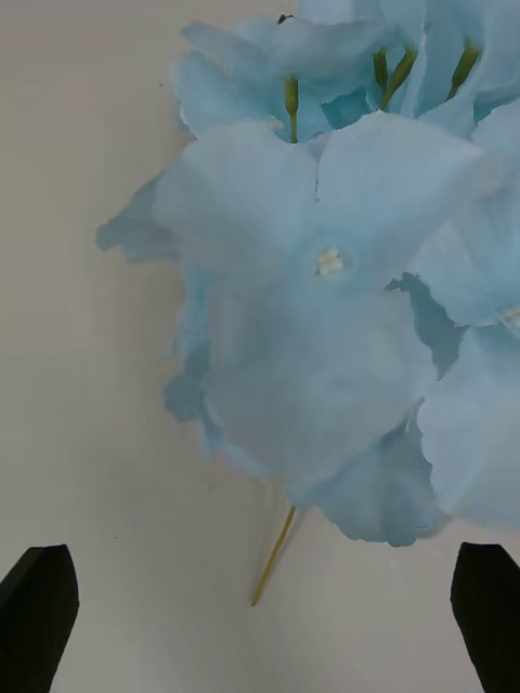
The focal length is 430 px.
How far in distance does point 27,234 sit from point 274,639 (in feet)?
0.873

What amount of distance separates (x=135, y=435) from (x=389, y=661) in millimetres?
200

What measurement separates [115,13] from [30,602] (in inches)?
7.45

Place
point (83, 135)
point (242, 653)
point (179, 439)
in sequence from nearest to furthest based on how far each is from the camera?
1. point (83, 135)
2. point (179, 439)
3. point (242, 653)

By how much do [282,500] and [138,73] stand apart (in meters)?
0.203

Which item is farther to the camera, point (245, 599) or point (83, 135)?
point (245, 599)

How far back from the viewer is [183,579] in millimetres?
253

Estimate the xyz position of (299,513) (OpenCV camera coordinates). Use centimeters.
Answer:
(2.3, 8.7, 22.1)

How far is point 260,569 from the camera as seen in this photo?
24.0 cm

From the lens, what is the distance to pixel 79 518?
0.250 metres

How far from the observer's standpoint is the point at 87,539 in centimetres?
25.5

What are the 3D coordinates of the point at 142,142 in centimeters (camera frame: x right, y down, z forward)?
(-4.5, -8.3, 17.1)

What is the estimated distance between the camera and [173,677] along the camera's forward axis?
28.8 centimetres

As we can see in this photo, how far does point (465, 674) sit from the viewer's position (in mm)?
241

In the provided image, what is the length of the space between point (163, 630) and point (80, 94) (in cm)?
30.4

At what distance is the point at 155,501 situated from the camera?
0.772 ft

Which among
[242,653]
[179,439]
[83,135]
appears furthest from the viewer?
[242,653]

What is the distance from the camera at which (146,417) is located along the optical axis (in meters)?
0.217

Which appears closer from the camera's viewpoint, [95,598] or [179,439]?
[179,439]

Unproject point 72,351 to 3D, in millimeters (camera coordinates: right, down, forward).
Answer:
(-90, 2, 211)

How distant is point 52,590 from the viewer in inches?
3.54

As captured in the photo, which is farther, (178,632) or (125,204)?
(178,632)

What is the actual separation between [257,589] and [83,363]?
16.2 centimetres
